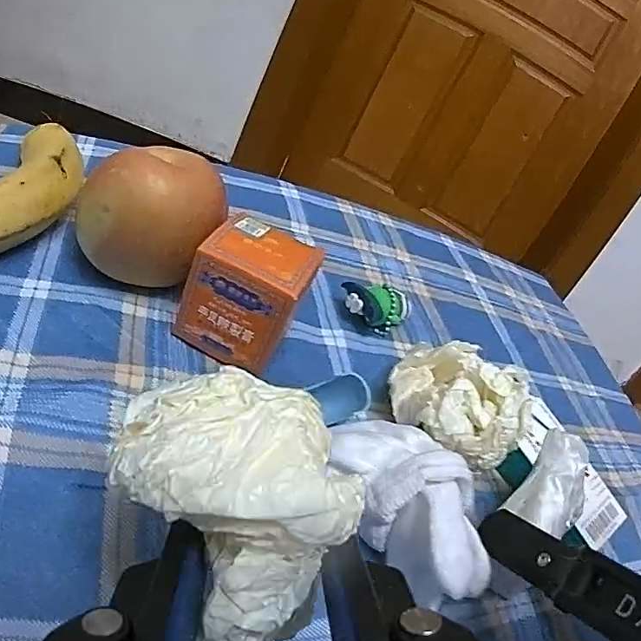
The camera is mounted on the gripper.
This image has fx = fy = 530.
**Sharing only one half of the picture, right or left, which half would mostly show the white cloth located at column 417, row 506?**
Right.

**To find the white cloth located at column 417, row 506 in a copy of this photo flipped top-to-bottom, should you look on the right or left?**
Right.

